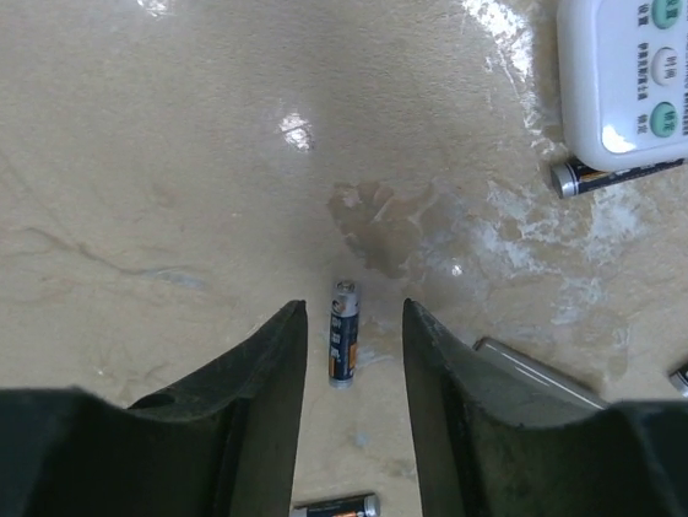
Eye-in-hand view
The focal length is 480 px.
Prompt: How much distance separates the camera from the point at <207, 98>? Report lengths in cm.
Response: 14.4

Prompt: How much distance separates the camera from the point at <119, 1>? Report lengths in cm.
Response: 13.4

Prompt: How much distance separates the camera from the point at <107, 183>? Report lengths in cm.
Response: 16.0

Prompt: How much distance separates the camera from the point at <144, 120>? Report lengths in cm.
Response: 14.9

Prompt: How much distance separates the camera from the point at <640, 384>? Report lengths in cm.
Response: 17.7

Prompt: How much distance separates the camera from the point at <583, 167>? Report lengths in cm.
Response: 13.5

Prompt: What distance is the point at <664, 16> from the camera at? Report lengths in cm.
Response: 10.3

